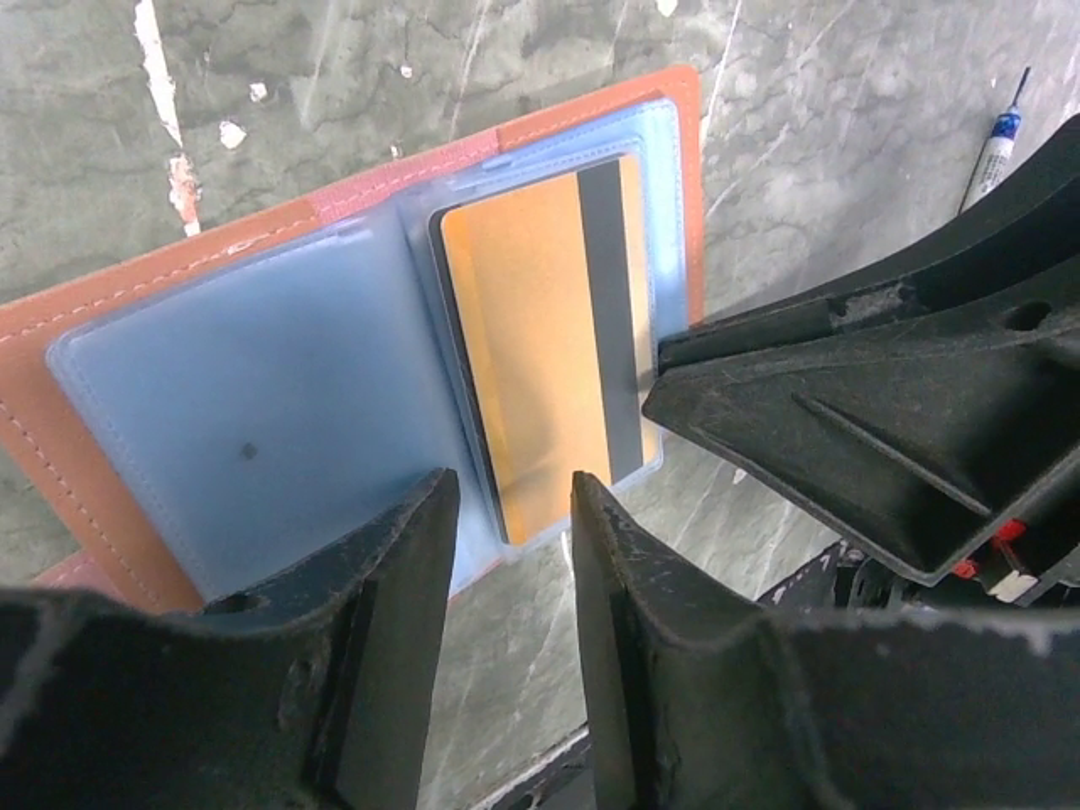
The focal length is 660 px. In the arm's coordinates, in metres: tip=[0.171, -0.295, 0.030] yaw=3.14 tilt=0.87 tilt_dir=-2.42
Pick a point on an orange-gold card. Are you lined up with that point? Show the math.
Orange-gold card: pixel (545, 269)
Going straight down, the gripper lands at: (505, 472)
Gap right in the image ≈ 0.010 m
Gap up in the image ≈ 0.048 m
Image right, in the arm's axes = (cos(yaw), sin(yaw)) = (cos(3.14), sin(3.14)) = (-1.000, 0.002)
Image up, in the arm's axes = (-sin(yaw), cos(yaw)) = (-0.002, -1.000)
Move = gap right * image right + gap up * image up = 0.010 * (-1.000, 0.002) + 0.048 * (-0.002, -1.000) = (-0.010, -0.048) m
Goal = tip + move = (0.171, -0.295) + (-0.010, -0.048) = (0.161, -0.343) m
Distance to move = sqrt((-0.010)^2 + (-0.048)^2) = 0.049 m
Lined up (within 0.02 m)? 0.049 >= 0.02, so no
